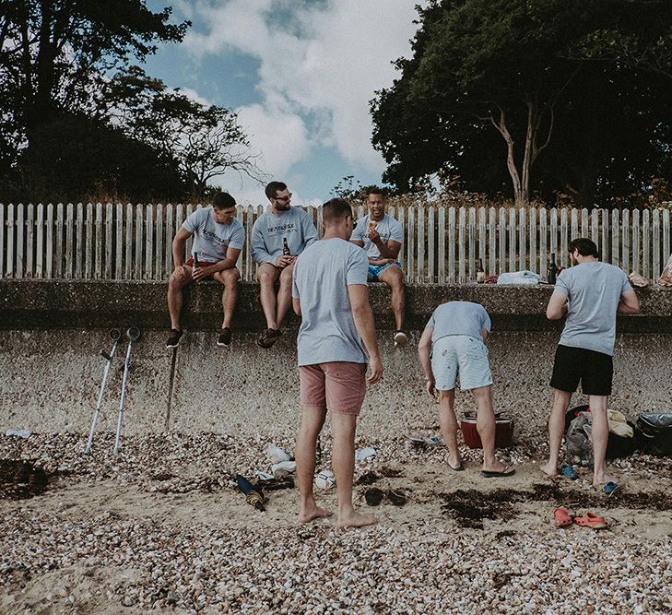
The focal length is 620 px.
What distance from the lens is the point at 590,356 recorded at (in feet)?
15.2

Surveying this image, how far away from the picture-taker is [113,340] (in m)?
5.81

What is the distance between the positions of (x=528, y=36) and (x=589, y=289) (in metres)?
15.0

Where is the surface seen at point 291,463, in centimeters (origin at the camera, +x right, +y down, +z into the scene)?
(-35, 124, 496)

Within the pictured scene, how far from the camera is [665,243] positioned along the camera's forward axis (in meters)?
9.21

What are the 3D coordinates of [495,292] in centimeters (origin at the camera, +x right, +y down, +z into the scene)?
(148, -14, 577)

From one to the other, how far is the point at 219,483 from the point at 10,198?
11.0 meters

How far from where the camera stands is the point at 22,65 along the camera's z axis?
1881 centimetres

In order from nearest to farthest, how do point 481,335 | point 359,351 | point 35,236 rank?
point 359,351
point 481,335
point 35,236

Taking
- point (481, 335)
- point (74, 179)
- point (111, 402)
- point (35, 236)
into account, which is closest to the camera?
point (481, 335)

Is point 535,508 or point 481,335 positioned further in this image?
point 481,335

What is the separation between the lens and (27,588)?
9.47 feet

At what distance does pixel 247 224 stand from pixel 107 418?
446 centimetres

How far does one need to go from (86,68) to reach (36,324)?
53.9ft

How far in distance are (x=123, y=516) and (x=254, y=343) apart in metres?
2.26

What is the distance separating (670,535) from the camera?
3510mm

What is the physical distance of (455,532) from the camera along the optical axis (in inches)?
141

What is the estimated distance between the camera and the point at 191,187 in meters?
18.8

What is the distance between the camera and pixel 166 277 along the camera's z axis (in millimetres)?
9703

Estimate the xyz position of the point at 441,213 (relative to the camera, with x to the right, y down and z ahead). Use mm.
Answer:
(1589, -1422, 9406)

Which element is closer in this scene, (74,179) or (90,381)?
(90,381)

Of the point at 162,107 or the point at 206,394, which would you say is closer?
the point at 206,394

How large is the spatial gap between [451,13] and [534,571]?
19465 mm
